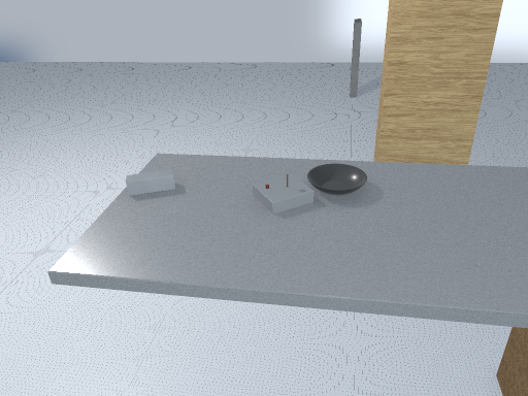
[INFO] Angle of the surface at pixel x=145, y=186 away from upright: 0°
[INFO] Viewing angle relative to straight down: 60°
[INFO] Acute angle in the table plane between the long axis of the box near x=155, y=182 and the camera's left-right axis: 14°
